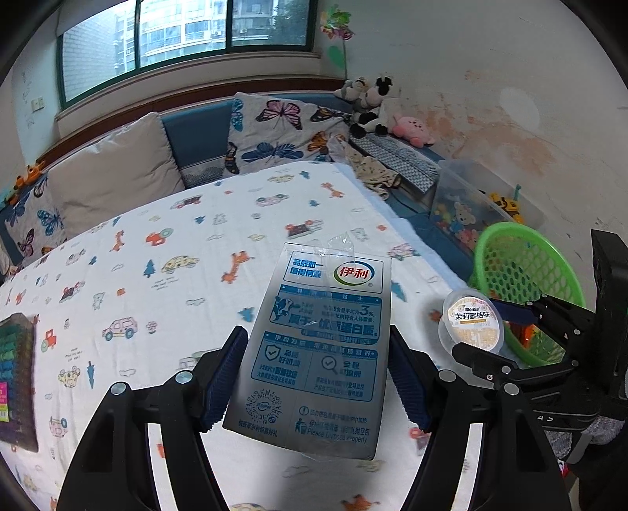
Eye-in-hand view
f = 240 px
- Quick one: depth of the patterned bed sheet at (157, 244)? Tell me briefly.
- I'd estimate 294 mm.
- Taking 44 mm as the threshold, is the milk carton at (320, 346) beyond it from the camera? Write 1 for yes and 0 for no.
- 1
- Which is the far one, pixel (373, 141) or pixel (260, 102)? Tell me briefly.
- Pixel (373, 141), by depth.
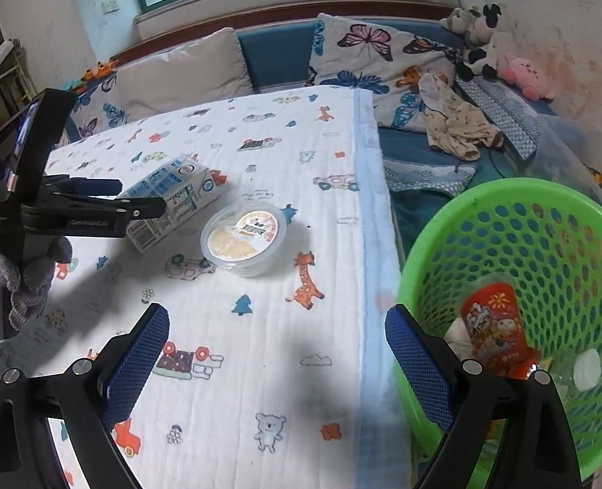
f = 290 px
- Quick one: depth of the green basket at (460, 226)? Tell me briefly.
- I'd estimate 226 mm.
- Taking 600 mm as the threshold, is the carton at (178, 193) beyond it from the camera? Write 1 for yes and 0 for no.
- 0
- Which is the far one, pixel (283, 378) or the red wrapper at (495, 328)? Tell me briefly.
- The red wrapper at (495, 328), by depth.
